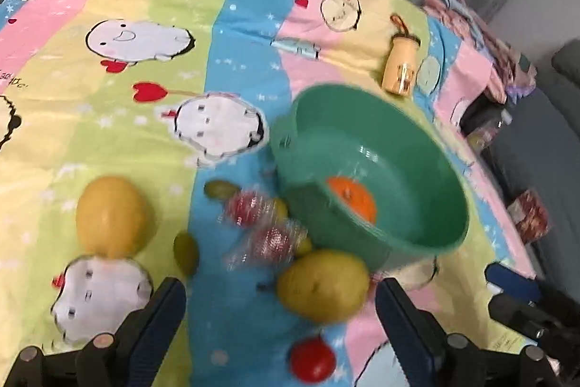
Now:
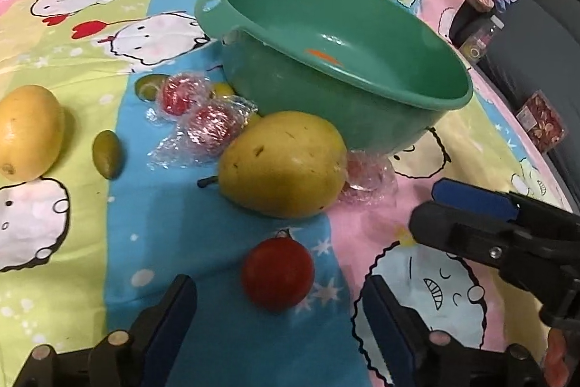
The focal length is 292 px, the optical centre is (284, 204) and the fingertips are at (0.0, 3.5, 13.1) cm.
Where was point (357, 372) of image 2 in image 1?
out of view
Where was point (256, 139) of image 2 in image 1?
[313, 274]
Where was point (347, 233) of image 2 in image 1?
[357, 333]
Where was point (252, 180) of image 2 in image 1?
[305, 300]
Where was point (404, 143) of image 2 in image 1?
[409, 263]
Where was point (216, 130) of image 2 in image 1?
[277, 248]
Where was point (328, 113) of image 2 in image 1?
[359, 250]
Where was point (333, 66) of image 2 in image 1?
[371, 222]
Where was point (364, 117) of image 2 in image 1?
[384, 257]
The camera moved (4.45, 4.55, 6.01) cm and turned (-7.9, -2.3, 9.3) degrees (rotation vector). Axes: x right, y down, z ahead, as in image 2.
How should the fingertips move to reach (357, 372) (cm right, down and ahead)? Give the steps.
Match in image 1: out of view, so can't triangulate
Depth ≈ 12.2 cm
Right of the camera ≈ 3.6 cm
Down from the camera ≈ 8.2 cm
From the fingertips = (right, down, depth) - fingertips = (3.6, 8.2, 12.2) - (0.0, 3.5, 13.1) = (3.6, 4.7, -0.9) cm
Between the fingers? no
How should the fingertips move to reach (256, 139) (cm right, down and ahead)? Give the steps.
Match in image 1: (313, 274)
Lens distortion: small
Corrected for the turn = (313, 274) rotated by (7.9, 2.3, -9.3) degrees = (332, 227)
Shift in y = 227 - 139 = 88 px
Pixels from centre = 227 - 204 = 23 px
Depth = (focal length × move down - pixels from centre × move ahead) / shift = (292 × 4.55 - 23 × 6.01) / 88 = (1328.6 - 138.23) / 88 = 1190.37 / 88 = 13.5 cm
Right of the camera = (x - centre x) × depth / focal length = (256 - 284) × 13.5 / 292 = -1.3 cm
Down from the camera = (y - centre y) × depth / focal length = (139 - 204) × 13.5 / 292 = -3.0 cm
From the fingertips = (right, down, depth) - fingertips = (-1.3, -3.0, 13.5) - (0.0, 3.5, 13.1) = (-1.3, -6.5, 0.4) cm
Between the fingers? no
